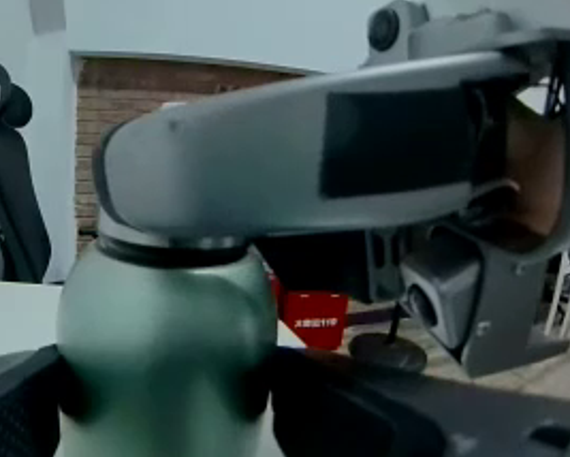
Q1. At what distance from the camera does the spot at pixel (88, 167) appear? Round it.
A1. 134 centimetres

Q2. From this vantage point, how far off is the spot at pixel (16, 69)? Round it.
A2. 82 centimetres

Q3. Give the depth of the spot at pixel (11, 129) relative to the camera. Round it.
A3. 68 centimetres

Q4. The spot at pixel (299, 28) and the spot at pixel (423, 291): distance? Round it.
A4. 177 centimetres

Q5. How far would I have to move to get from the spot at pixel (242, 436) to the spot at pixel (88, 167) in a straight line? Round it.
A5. 159 centimetres

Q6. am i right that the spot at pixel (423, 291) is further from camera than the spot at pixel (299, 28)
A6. no

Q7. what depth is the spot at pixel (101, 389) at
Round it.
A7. 7 centimetres

